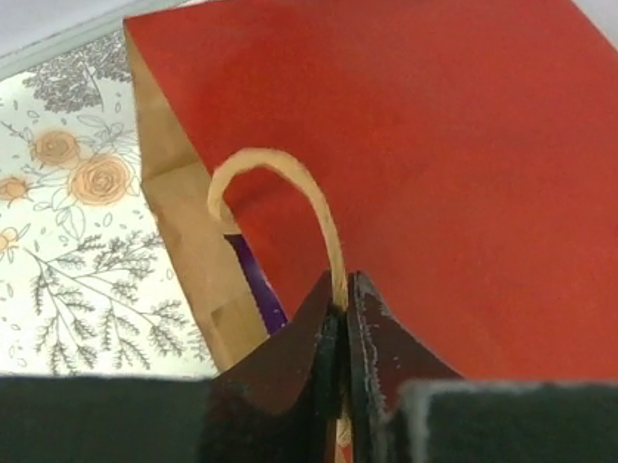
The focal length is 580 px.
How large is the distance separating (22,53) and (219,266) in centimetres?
24.8

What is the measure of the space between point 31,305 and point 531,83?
310 millimetres

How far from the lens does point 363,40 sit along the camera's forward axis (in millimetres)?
283

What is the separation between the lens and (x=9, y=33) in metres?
0.465

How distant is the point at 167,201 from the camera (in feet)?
1.147

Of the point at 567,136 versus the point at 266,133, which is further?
the point at 567,136

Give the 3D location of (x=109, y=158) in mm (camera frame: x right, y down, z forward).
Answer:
(-134, -50, 398)

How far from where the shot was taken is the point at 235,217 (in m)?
0.206

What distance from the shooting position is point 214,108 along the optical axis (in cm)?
24.1

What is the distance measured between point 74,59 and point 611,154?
0.369 metres

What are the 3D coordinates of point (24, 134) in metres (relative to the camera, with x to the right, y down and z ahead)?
(-0.193, -0.066, 0.401)

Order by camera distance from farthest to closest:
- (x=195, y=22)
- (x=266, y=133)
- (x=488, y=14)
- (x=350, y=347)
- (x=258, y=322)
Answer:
(x=258, y=322) → (x=488, y=14) → (x=195, y=22) → (x=266, y=133) → (x=350, y=347)

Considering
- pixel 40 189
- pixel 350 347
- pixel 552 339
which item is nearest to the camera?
pixel 350 347

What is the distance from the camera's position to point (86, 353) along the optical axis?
0.343m

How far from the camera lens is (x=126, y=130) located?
0.409 meters

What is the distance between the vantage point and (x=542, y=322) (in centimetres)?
22.0

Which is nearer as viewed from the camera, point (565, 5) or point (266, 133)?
point (266, 133)

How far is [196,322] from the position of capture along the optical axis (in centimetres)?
35.3

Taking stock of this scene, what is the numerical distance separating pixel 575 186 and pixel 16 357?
1.029 ft

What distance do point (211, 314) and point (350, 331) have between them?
0.261 m

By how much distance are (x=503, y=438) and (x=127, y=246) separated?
362 millimetres

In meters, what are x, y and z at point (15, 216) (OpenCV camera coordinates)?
(-0.185, -0.010, 0.376)

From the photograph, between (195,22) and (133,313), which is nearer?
(195,22)
